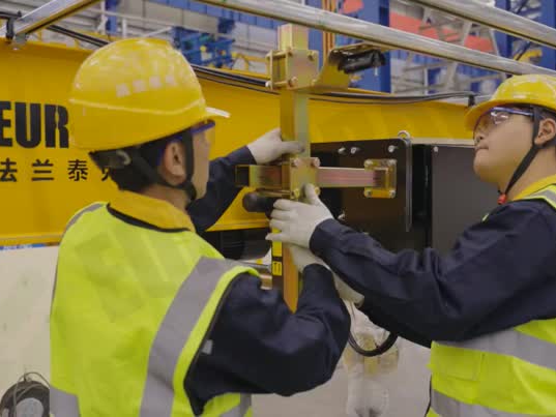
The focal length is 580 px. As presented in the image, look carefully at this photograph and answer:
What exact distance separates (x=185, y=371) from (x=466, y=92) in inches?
89.5

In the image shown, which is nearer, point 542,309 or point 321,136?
point 542,309

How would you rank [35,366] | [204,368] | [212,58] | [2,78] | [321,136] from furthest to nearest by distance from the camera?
[212,58] > [35,366] > [321,136] > [2,78] > [204,368]

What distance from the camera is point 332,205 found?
2206 mm

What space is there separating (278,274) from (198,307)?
0.45 m

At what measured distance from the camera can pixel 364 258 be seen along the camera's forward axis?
1.36 meters

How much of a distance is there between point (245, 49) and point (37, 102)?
1055 cm

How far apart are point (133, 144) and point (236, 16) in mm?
9656

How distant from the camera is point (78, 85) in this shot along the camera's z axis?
3.71ft

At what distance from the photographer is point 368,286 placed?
1.36m

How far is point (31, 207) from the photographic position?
146 centimetres

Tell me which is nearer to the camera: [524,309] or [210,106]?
[524,309]

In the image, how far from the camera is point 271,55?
4.44ft

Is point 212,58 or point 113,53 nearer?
point 113,53

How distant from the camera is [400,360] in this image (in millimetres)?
4742

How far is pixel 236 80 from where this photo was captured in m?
1.89

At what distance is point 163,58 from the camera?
1142 millimetres

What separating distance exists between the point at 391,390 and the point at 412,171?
2.47 meters

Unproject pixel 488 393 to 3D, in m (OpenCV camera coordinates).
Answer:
(0.54, 0.48, 1.52)

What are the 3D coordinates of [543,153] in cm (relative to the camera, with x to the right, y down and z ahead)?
(73, -15, 163)

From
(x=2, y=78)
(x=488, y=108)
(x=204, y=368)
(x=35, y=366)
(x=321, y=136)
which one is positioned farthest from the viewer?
(x=35, y=366)

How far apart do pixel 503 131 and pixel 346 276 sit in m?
0.66

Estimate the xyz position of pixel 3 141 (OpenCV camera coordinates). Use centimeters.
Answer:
(-66, -16, 137)
